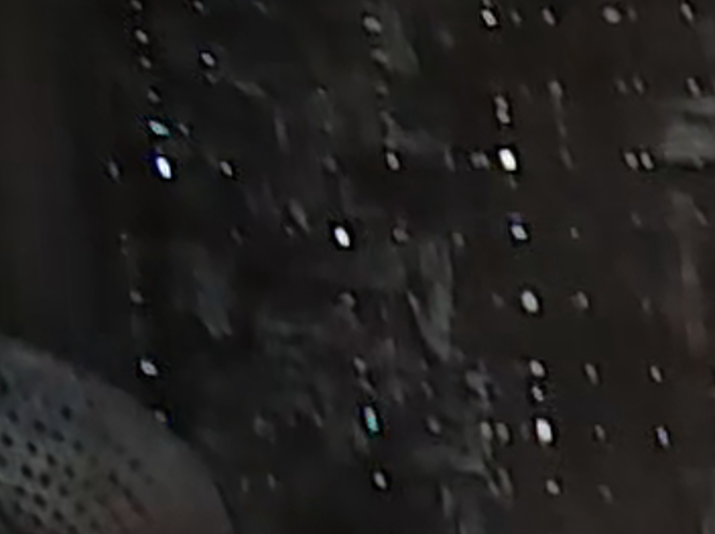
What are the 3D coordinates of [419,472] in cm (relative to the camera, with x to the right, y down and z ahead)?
(3.2, 10.7, 86.1)

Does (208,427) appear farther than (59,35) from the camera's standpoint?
Yes

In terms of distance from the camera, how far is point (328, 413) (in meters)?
0.873

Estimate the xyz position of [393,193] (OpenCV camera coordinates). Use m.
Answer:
(0.018, -0.037, 0.820)

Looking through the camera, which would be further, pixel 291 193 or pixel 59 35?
pixel 291 193

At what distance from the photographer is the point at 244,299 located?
2.857 ft

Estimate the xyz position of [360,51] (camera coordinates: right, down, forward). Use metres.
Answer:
(0.002, -0.107, 0.807)

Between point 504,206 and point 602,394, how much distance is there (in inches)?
4.20

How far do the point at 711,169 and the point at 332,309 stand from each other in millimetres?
214

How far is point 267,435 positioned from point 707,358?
244 mm

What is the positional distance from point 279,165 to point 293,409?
0.441 feet

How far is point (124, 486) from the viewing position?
68.4 cm

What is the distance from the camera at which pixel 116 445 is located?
2.235 ft

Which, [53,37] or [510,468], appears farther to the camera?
[510,468]

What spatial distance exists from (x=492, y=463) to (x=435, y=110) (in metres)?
0.187

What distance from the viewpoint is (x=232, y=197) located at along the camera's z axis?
0.854 metres

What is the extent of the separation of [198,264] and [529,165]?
19.4 cm

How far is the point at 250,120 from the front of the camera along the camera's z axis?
835 mm

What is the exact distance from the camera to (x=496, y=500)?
0.852 meters

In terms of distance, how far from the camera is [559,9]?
76.9cm

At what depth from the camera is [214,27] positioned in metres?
0.824
